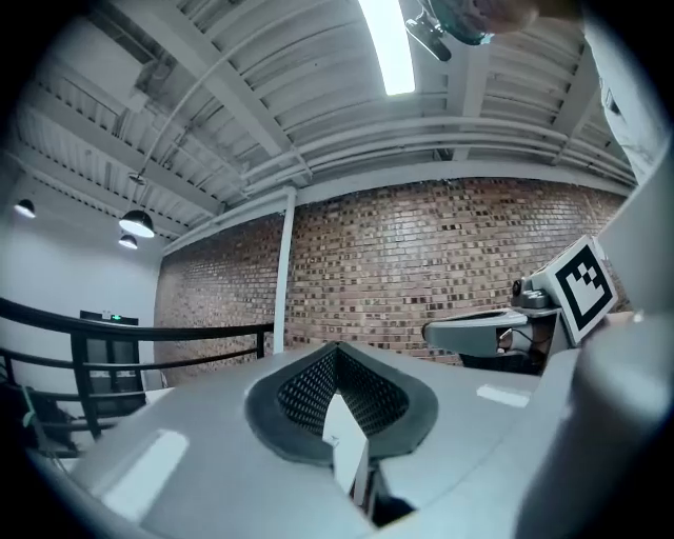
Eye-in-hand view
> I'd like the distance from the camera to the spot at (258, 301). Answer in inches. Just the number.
68.0
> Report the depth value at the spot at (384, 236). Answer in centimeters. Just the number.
141.6
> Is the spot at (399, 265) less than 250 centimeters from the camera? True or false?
True.
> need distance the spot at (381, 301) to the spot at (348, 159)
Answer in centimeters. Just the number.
141.1
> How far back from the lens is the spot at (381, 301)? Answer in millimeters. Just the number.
1290
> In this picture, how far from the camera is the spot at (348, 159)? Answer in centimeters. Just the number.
142.5
